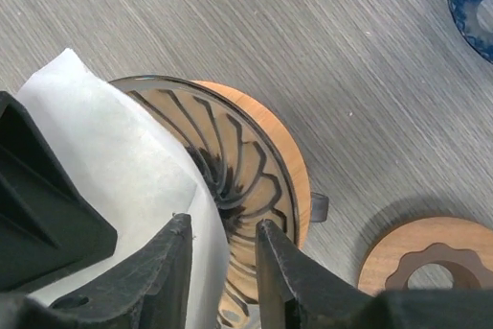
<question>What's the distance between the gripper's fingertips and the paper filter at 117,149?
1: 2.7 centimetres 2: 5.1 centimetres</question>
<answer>2</answer>
